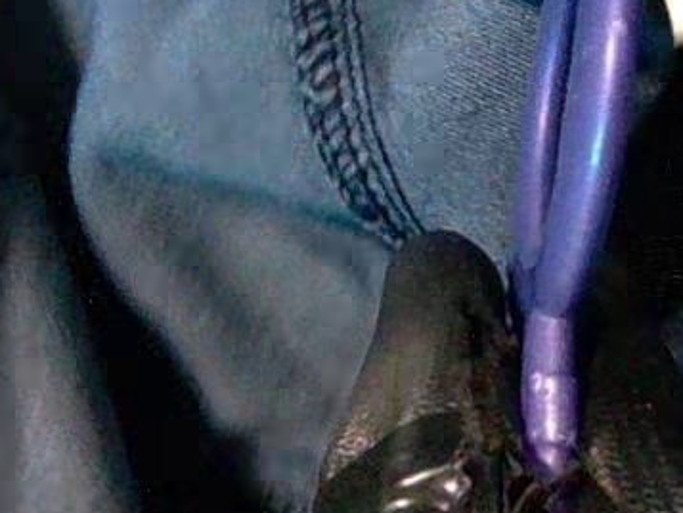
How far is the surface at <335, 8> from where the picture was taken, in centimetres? 11.5 centimetres
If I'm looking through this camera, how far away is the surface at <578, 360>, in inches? 2.6 inches
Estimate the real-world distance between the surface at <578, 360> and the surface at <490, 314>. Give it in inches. 0.4 inches
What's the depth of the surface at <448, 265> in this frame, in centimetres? 7.6 centimetres
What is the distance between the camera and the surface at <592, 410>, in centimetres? 6.3 centimetres
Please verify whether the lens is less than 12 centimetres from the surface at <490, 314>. yep
